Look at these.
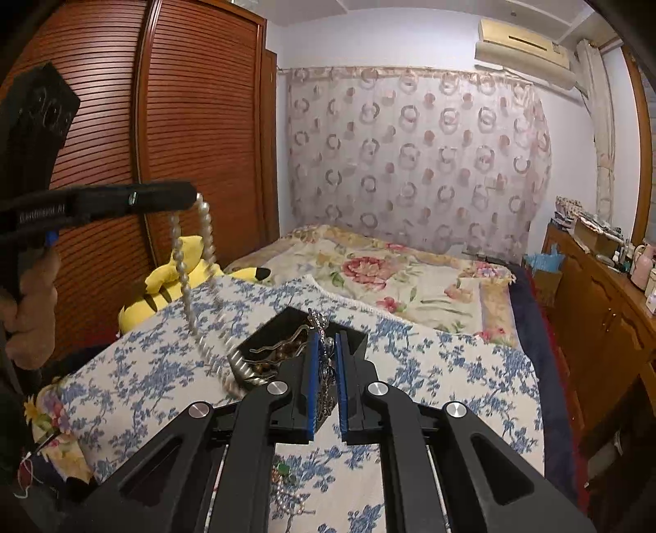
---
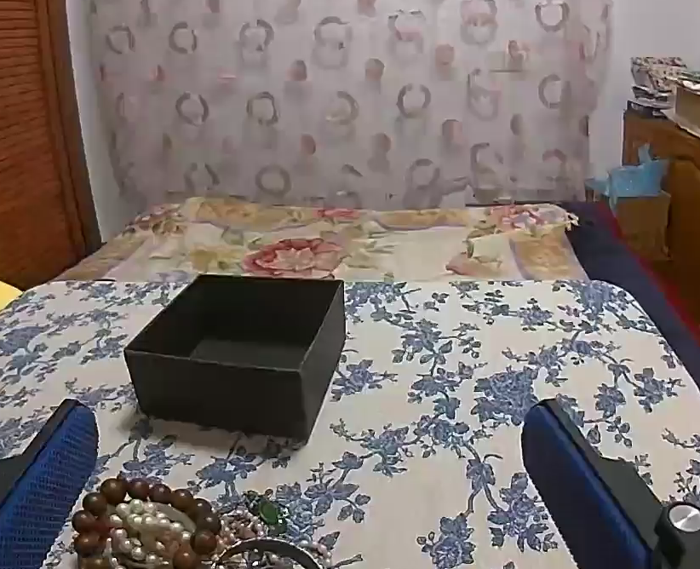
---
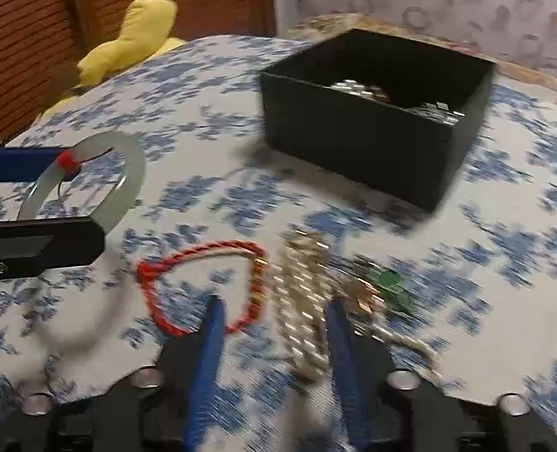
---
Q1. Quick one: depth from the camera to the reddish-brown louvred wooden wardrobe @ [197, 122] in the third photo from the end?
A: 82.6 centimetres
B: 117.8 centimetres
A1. A

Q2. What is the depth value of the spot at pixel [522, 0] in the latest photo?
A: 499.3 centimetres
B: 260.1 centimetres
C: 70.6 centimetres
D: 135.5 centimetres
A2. D

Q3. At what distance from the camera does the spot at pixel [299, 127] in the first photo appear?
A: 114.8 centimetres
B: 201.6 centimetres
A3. B

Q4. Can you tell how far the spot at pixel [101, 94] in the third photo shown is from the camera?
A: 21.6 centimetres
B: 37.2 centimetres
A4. B

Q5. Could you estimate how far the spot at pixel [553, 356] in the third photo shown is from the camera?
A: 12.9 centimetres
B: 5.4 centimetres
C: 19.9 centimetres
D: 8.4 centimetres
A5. A

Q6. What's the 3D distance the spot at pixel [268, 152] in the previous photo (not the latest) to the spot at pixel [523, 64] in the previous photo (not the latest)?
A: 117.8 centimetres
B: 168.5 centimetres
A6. A

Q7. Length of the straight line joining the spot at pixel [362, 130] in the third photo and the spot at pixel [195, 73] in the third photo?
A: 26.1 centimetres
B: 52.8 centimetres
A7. A

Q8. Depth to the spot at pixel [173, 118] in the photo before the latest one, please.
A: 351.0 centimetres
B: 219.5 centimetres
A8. B

